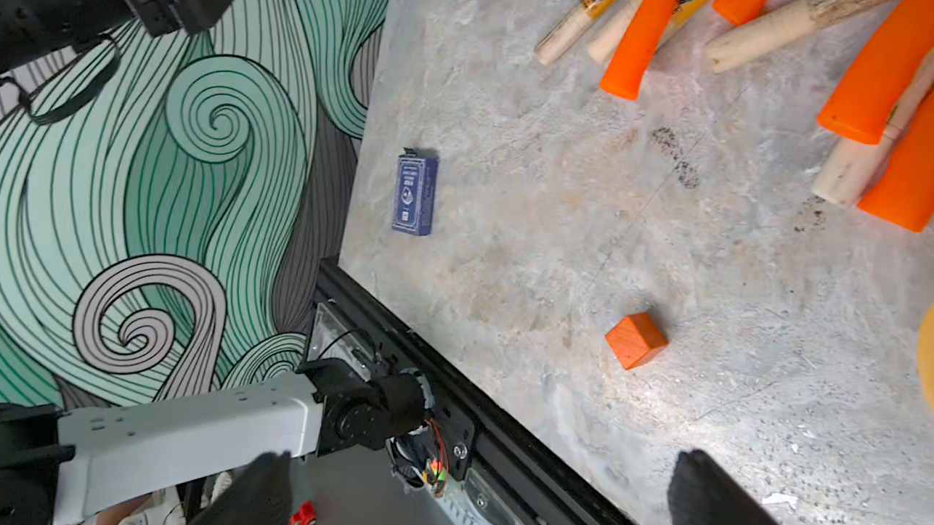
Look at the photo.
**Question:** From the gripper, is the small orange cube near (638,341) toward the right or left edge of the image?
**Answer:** Right

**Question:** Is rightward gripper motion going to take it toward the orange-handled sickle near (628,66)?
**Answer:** Yes

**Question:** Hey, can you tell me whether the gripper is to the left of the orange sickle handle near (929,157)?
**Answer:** Yes

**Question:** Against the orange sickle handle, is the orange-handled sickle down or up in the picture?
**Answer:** Up

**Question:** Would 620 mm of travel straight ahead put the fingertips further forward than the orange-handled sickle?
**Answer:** Yes

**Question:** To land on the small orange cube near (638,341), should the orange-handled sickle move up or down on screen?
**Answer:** Down

